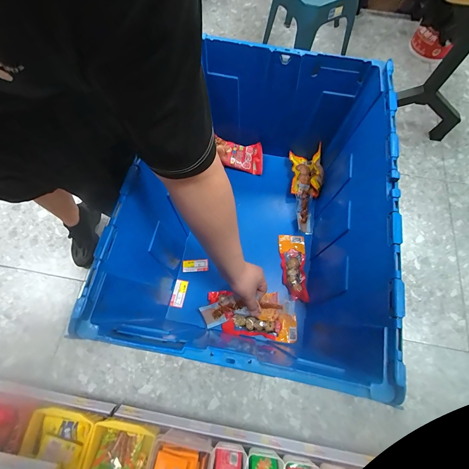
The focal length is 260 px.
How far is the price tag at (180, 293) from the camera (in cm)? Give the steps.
Edges: (182, 280), (175, 307)
Physical span ≈ 6.9 cm
Apparent span = √((182 − 175)² + (307 − 280)²) = 28 px
Depth = focal length × physical span ÷ apparent span = 260 × 6.9 ÷ 28 = 64.1 cm
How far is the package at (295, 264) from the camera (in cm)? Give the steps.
Edges: (290, 235), (295, 300)
Physical span ≈ 16.3 cm
Apparent span = √((295 − 290)² + (300 − 235)²) = 65 px
Depth = focal length × physical span ÷ apparent span = 260 × 16.3 ÷ 65 = 65.2 cm
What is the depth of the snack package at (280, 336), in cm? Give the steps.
Edges: (221, 328), (297, 328)
Physical span ≈ 17.3 cm
Apparent span = 297 − 221 = 76 px
Depth = focal length × physical span ÷ apparent span = 260 × 17.3 ÷ 76 = 59.2 cm
